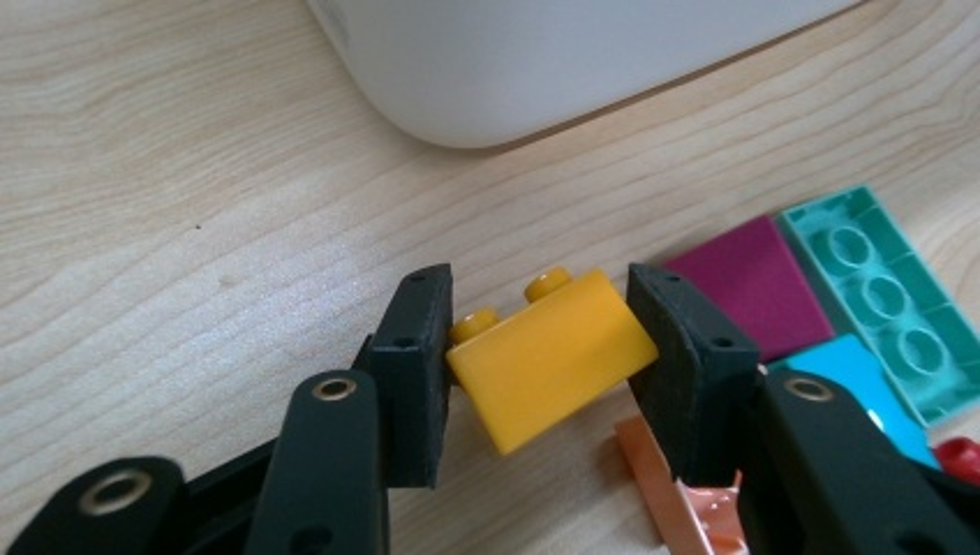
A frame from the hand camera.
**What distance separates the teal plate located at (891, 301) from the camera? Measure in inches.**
5.5 in.

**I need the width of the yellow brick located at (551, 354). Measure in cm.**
1.9 cm.

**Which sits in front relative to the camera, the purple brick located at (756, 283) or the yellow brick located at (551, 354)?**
The yellow brick.

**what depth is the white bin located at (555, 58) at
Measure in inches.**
4.6 in.

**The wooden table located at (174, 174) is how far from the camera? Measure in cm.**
13.8 cm.

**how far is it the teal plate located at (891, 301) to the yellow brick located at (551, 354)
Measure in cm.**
11.5 cm.

